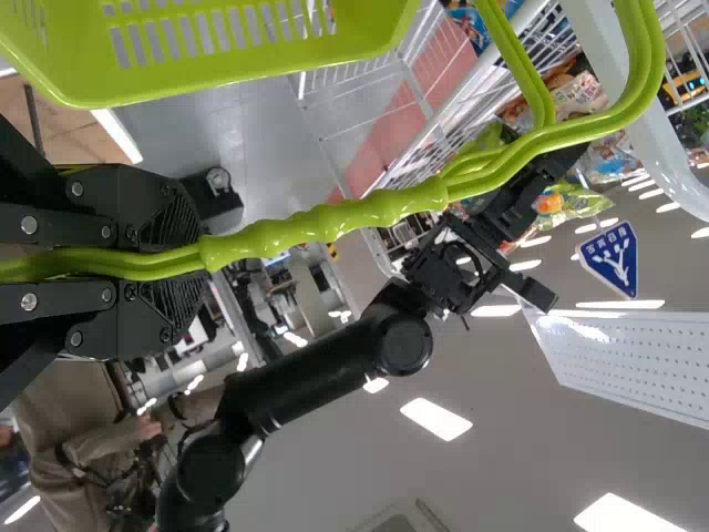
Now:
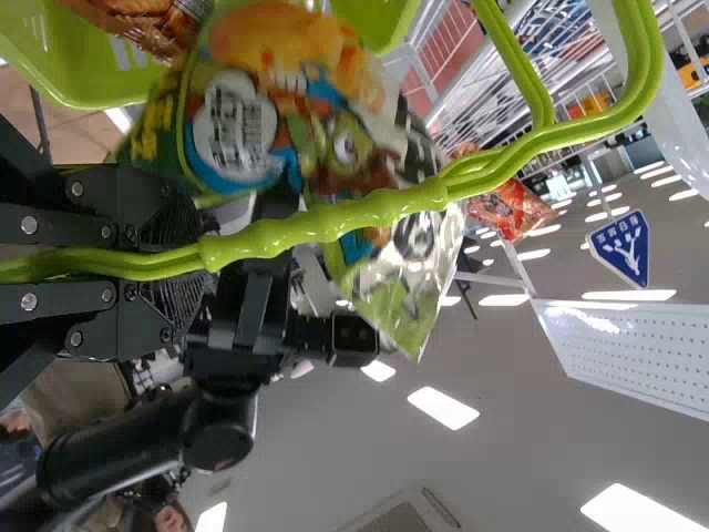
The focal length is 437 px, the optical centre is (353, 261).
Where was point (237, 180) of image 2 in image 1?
moved
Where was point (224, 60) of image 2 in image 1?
moved
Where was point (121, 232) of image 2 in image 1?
on the gripper
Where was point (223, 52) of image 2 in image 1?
moved
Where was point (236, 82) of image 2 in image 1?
moved
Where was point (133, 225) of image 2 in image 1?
on the gripper
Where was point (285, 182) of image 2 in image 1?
moved
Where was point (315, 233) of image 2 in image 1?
moved
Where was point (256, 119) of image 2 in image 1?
moved
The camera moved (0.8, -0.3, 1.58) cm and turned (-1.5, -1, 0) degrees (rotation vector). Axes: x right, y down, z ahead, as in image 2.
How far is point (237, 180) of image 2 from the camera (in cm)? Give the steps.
Match in image 1: it moved, so can't triangulate
Depth by eye ≈ 20.1 cm
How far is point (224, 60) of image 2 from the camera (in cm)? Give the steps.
Match in image 1: it moved, so can't triangulate
Depth by eye ≈ 20.0 cm
